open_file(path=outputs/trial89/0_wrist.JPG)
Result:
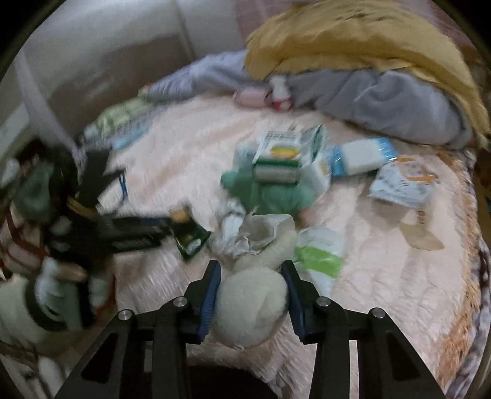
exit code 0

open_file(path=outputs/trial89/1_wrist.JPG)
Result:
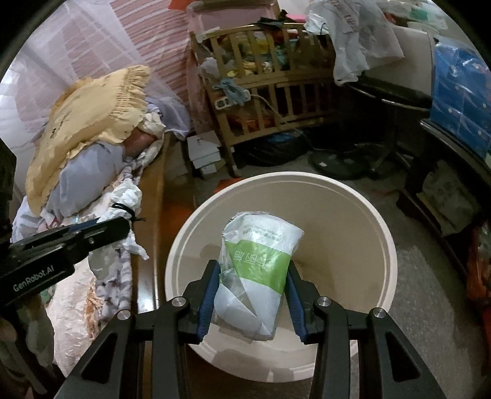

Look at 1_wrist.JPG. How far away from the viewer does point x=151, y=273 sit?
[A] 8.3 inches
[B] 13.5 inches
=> [A] 8.3 inches
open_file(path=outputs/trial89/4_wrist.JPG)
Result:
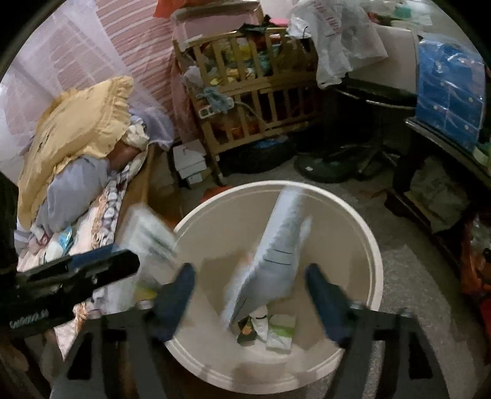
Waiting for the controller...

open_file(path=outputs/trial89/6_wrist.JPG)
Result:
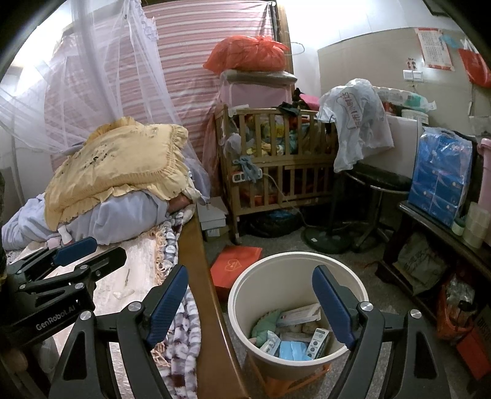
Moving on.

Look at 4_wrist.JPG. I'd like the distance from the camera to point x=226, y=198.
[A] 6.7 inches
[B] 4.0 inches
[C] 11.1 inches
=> [C] 11.1 inches
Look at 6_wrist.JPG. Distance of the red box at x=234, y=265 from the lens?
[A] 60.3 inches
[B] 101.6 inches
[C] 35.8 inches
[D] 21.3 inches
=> [C] 35.8 inches
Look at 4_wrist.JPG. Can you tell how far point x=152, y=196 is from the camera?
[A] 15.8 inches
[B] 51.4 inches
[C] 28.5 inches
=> [A] 15.8 inches
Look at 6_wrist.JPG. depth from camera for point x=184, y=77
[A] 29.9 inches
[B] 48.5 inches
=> [B] 48.5 inches
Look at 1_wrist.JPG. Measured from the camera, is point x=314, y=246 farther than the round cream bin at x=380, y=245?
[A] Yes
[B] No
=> [A] Yes
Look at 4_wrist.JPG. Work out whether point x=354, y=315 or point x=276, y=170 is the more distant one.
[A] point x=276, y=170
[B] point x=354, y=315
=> [A] point x=276, y=170
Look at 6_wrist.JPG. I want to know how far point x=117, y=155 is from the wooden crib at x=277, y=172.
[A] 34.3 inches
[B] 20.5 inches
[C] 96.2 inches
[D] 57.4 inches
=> [A] 34.3 inches
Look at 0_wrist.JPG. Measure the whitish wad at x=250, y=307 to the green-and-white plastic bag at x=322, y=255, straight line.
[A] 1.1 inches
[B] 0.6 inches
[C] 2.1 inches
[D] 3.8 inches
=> [D] 3.8 inches
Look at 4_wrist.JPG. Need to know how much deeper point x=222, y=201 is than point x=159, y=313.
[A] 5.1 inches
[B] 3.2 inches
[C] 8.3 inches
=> [C] 8.3 inches
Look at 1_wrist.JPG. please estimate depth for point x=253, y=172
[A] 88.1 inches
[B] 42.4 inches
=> [B] 42.4 inches
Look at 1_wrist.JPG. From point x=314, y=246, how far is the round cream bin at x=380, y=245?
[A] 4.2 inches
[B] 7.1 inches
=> [B] 7.1 inches
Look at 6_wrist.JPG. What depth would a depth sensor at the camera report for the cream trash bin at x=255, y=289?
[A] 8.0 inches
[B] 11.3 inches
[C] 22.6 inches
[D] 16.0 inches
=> [D] 16.0 inches
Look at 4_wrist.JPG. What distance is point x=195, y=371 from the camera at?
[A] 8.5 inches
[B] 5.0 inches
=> [B] 5.0 inches
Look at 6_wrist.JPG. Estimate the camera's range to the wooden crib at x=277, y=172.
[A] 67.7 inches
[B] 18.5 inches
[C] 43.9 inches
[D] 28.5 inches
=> [C] 43.9 inches
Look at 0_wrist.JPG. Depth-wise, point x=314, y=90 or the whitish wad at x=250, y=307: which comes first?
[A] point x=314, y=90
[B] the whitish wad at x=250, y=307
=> [B] the whitish wad at x=250, y=307
